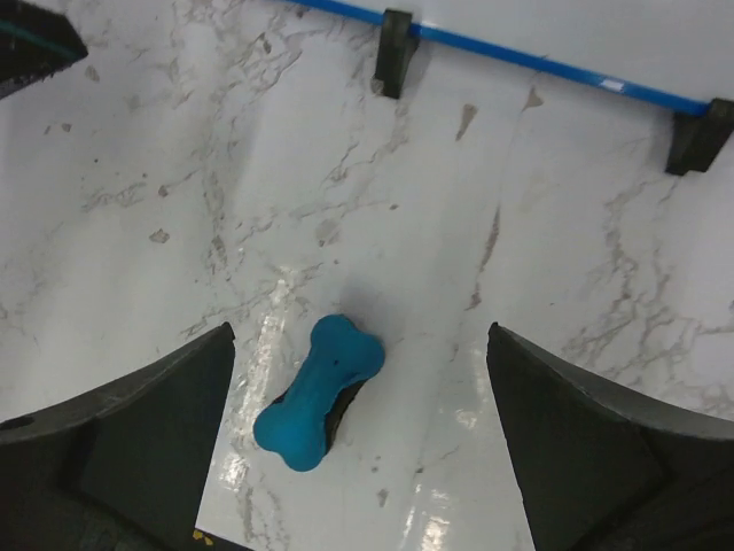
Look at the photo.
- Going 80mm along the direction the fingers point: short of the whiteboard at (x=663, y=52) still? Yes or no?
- yes
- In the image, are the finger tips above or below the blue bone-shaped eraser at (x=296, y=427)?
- above
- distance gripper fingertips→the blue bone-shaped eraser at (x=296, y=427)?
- 0.070m
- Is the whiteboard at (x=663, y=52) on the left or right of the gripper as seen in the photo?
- right
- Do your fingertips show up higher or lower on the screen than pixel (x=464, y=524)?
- higher
